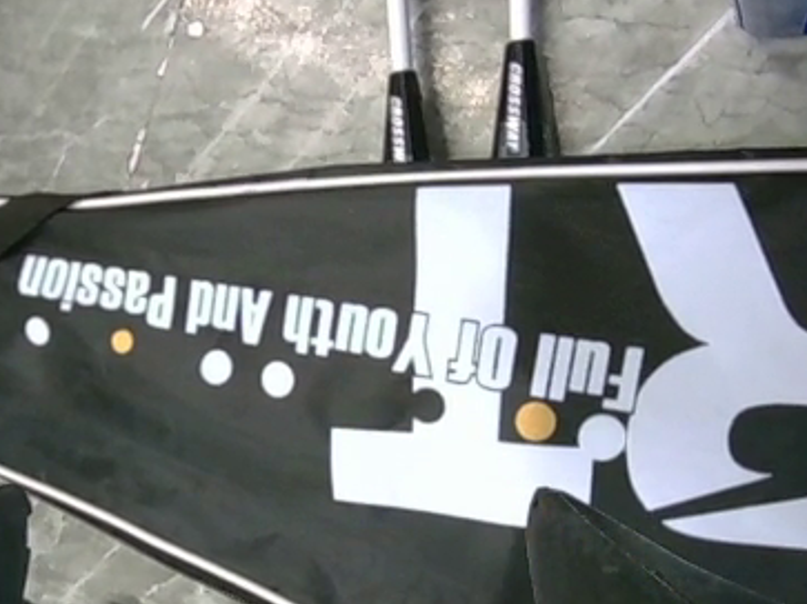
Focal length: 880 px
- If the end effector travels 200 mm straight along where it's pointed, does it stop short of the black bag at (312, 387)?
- no
